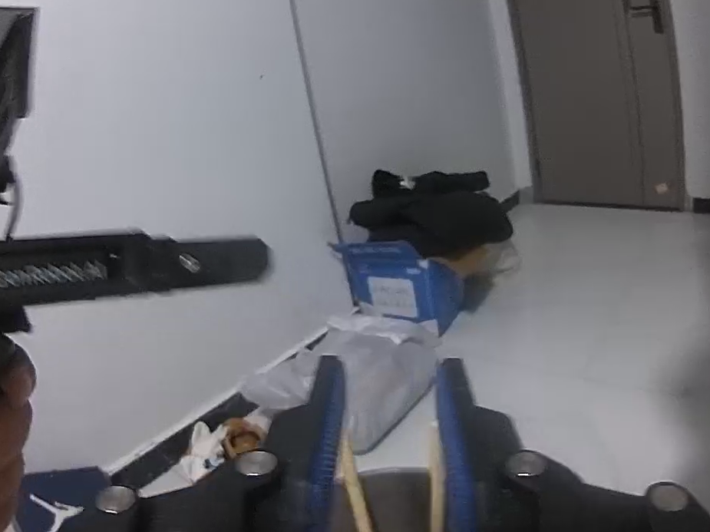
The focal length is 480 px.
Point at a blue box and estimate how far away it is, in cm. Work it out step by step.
Pixel: (392, 282)
Opposite edges: (344, 265), (462, 300)
Size in pixels = sqrt((462 - 344)**2 + (300 - 265)**2) = 123 px
Actual size ~ 38.7 cm
Depth = focal length * actual size / size in pixels = 480 * 38.7 / 123 = 151.0 cm
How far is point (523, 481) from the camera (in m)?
0.08
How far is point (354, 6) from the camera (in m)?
1.43
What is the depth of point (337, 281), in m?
1.45
